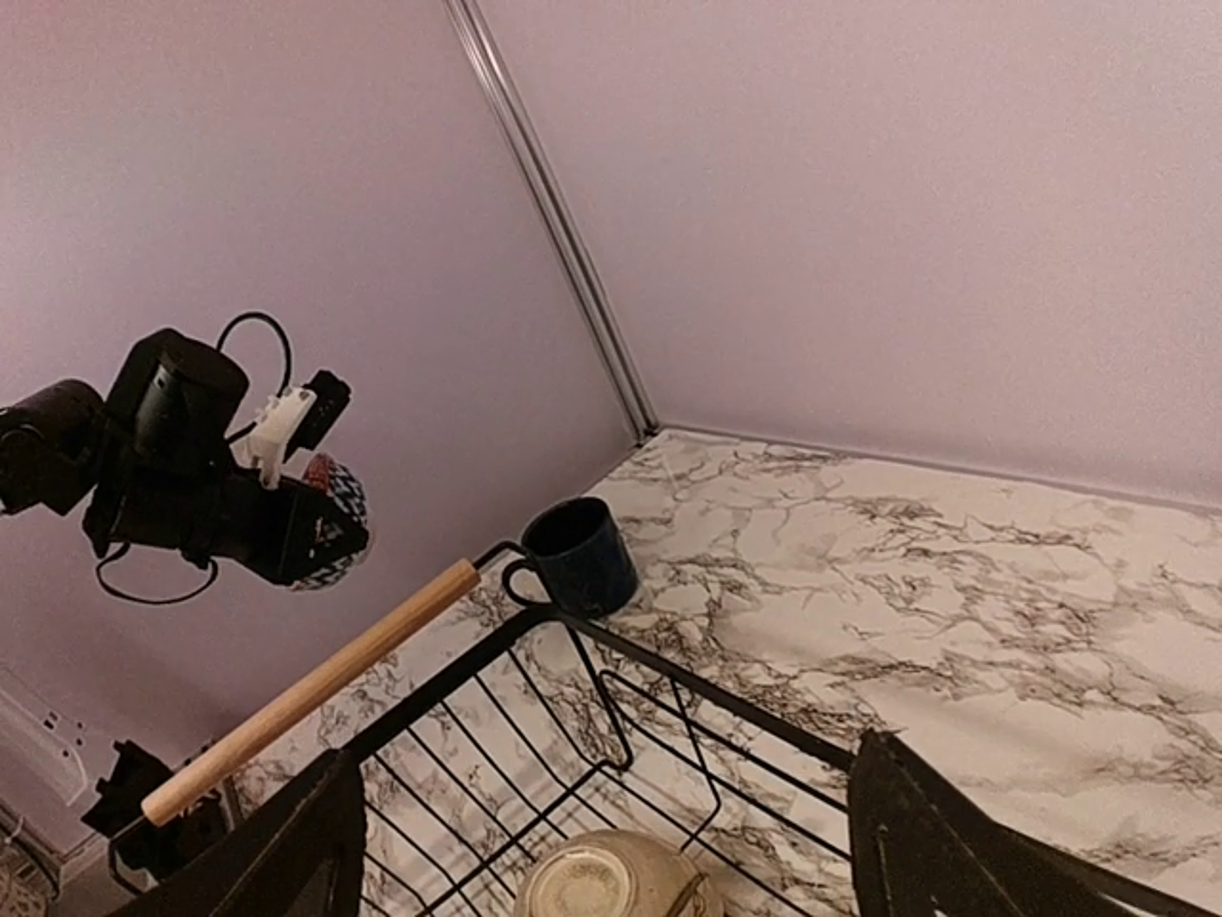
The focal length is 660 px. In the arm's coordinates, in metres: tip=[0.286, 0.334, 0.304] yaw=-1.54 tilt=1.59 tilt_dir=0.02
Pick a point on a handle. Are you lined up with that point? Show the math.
Handle: at (319, 686)
Where the gripper would land if lowered vertically: below the image
Error right in the image: about -0.203 m
Error up in the image: about 0.180 m
Image right, in the arm's axes = (cos(yaw), sin(yaw)) = (cos(-1.54), sin(-1.54)) = (0.031, -1.000)
Image up, in the arm's axes = (-sin(yaw), cos(yaw)) = (1.000, 0.031)
Move = error right * image right + error up * image up = -0.203 * (0.031, -1.000) + 0.180 * (1.000, 0.031) = (0.174, 0.209) m
Target = tip + move = (0.286, 0.334) + (0.174, 0.209) = (0.460, 0.543) m
Distance to move = sqrt(0.174^2 + 0.209^2) = 0.272 m
Lined up (within 0.02 m)? 0.272 >= 0.02, so no
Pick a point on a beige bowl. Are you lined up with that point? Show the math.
Beige bowl: at (608, 874)
Where the gripper would land if lowered vertically: below the image
Error right in the image: about -0.077 m
Error up in the image: about 0.105 m
Image right, in the arm's axes = (cos(yaw), sin(yaw)) = (cos(-1.54), sin(-1.54)) = (0.031, -1.000)
Image up, in the arm's axes = (-sin(yaw), cos(yaw)) = (1.000, 0.031)
Move = error right * image right + error up * image up = -0.077 * (0.031, -1.000) + 0.105 * (1.000, 0.031) = (0.103, 0.080) m
Target = tip + move = (0.286, 0.334) + (0.103, 0.080) = (0.389, 0.414) m
Distance to move = sqrt(0.103^2 + 0.080^2) = 0.130 m
Lined up (within 0.02 m)? 0.130 >= 0.02, so no
